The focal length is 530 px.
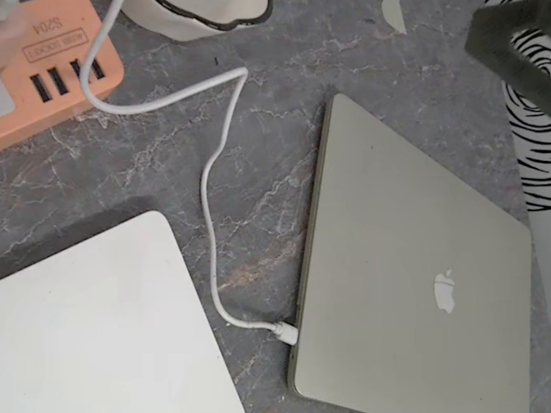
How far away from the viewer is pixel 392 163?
1.450 feet

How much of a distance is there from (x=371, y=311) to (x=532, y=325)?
273 mm

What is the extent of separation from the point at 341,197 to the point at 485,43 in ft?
0.659

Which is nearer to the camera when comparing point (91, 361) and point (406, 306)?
point (91, 361)

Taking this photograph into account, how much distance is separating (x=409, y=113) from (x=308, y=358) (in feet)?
0.804

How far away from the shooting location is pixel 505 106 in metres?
0.623

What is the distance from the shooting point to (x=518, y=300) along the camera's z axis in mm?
540

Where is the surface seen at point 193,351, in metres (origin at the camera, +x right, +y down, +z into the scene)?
(-0.047, 0.076, 0.292)

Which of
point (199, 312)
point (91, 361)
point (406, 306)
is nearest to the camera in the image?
point (91, 361)

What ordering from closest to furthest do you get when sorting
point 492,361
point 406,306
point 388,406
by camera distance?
point 388,406 → point 406,306 → point 492,361

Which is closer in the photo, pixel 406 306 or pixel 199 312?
pixel 199 312

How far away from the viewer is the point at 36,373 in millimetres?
234

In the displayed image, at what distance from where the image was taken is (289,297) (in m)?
0.362

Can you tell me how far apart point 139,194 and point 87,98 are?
6.2cm

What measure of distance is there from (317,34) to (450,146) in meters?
0.187

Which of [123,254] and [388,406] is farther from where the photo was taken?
[388,406]

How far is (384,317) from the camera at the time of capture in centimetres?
40.3

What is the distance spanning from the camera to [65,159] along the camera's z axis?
0.275 m

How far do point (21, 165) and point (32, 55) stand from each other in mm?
52

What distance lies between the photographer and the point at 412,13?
526mm

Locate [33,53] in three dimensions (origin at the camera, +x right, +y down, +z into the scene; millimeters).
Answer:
(-113, -66, 243)

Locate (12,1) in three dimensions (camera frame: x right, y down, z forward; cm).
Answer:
(-9.2, -6.6, 18.1)

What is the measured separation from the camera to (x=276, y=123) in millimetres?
381
